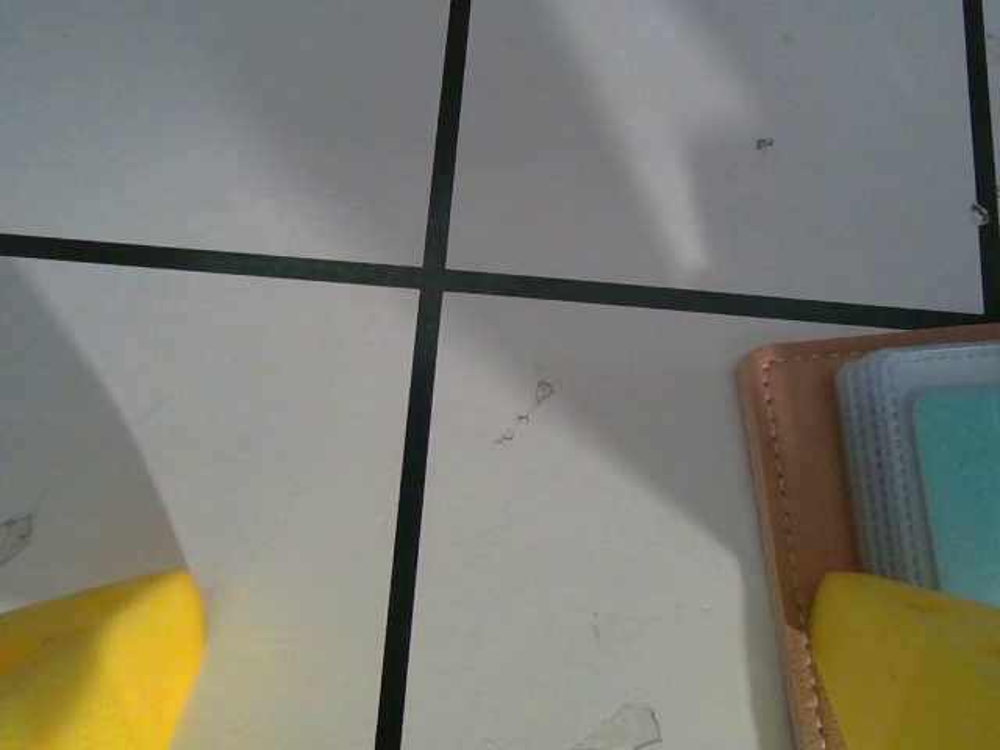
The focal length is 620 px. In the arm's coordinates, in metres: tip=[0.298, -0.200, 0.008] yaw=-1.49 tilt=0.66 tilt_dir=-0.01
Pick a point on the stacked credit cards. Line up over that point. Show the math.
Stacked credit cards: at (938, 469)
Spot straight below the gripper: (504, 600)
Gap right in the image: about 0.064 m
Gap up in the image: about 0.020 m
Image right, in the arm's axes = (cos(yaw), sin(yaw)) = (cos(-1.49), sin(-1.49)) = (0.081, -0.997)
Image up, in the arm's axes = (-sin(yaw), cos(yaw)) = (0.997, 0.081)
Move = gap right * image right + gap up * image up = 0.064 * (0.081, -0.997) + 0.020 * (0.997, 0.081) = (0.025, -0.062) m
Goal = tip + move = (0.298, -0.200) + (0.025, -0.062) = (0.323, -0.262) m
Length of the move = sqrt(0.025^2 + (-0.062)^2) = 0.067 m
Lined up already (within 0.02 m)? 0.067 >= 0.02, so no
